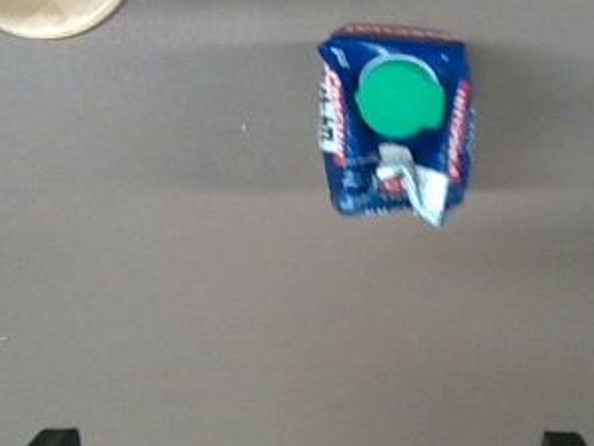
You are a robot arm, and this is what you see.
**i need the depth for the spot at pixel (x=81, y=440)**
Approx. 0.579m.

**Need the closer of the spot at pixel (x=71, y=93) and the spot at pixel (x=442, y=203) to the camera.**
The spot at pixel (x=442, y=203).

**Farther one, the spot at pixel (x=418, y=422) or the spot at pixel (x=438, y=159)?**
The spot at pixel (x=418, y=422).

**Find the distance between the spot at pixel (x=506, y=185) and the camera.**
Approx. 0.505m.

